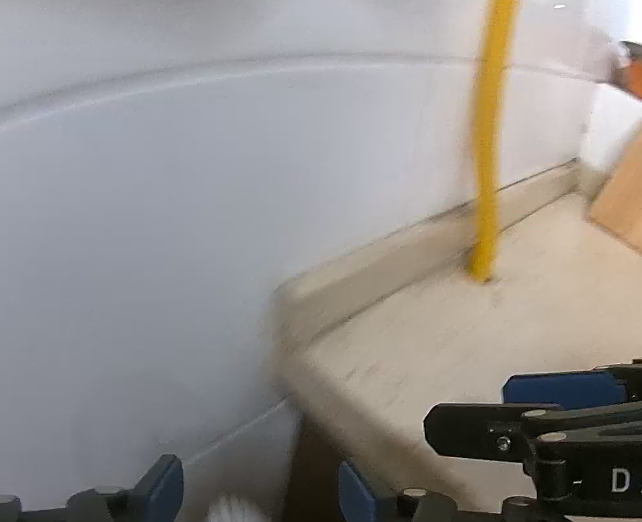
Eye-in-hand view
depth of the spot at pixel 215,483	336 mm
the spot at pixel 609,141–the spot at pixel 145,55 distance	648 mm
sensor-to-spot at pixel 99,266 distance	192 mm
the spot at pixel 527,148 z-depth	477 mm
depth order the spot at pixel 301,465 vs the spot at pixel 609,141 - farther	the spot at pixel 609,141
